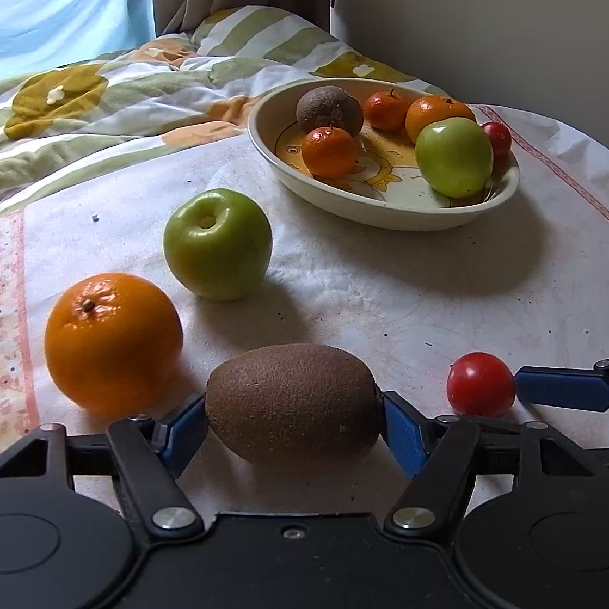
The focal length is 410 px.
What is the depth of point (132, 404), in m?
0.152
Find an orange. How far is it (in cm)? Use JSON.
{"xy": [113, 342], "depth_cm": 14.0}
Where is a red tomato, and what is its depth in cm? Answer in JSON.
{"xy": [480, 384], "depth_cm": 15.9}
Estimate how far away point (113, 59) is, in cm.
90.8
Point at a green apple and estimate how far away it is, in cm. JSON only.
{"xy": [217, 243], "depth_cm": 17.6}
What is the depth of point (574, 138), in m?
0.328
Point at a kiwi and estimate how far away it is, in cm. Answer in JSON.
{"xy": [294, 402], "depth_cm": 12.5}
